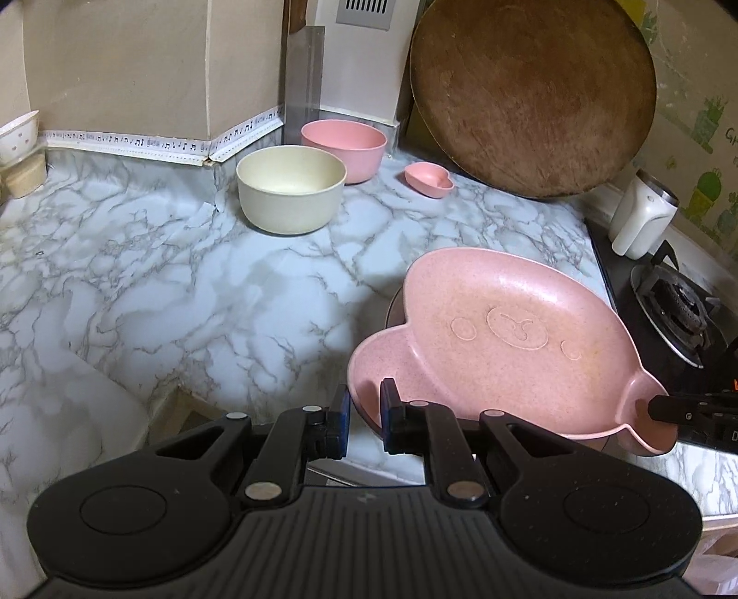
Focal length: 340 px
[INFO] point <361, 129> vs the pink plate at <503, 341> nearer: The pink plate at <503, 341>.
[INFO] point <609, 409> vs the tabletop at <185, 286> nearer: Point <609, 409>.
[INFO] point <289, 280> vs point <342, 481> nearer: Point <342, 481>.
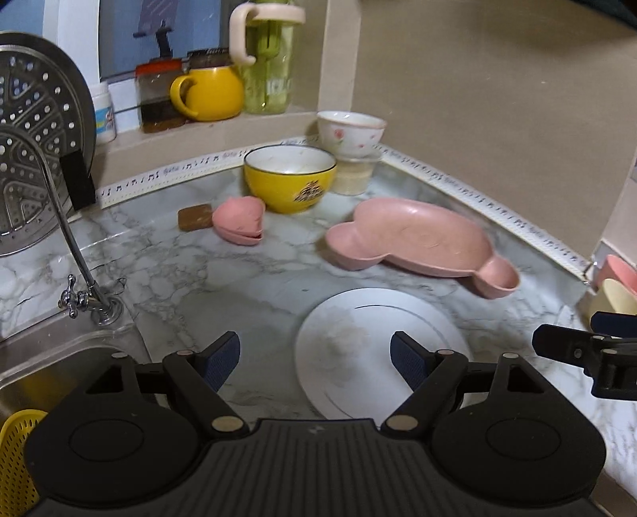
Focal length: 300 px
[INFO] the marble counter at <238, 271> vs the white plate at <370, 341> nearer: The white plate.
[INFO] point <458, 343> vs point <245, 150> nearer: Point <458, 343>.
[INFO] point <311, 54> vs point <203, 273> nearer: Point <203, 273>.
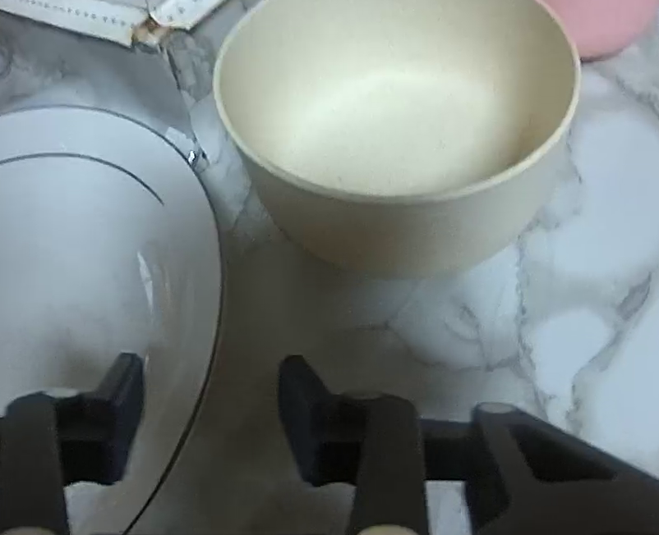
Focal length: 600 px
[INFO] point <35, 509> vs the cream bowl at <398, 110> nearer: Point <35, 509>.
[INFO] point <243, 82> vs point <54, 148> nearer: Point <243, 82>.
